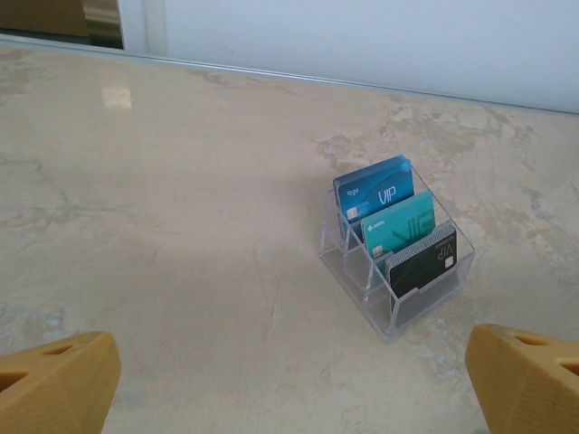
The distance separating the surface at (427, 370) and the surface at (334, 349) is roughly 7.7 cm.
The camera depth at the surface at (475, 341) is 9.0 cm.
The surface at (334, 349) sits 27.3 cm from the camera.
By my estimate, the surface at (238, 135) is 40.9 cm from the camera.
The range from the camera to the surface at (187, 20) is 52.8 cm.
The surface at (427, 370) has a depth from the camera of 27.7 cm.
